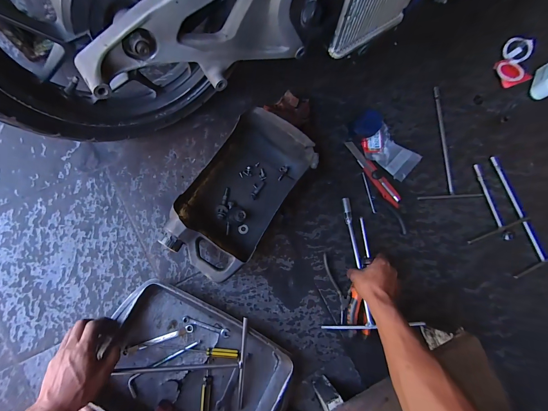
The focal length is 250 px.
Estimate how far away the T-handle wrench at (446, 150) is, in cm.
64.7
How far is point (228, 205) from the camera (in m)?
0.479
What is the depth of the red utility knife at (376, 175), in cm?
60.9
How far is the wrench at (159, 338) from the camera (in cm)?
51.6
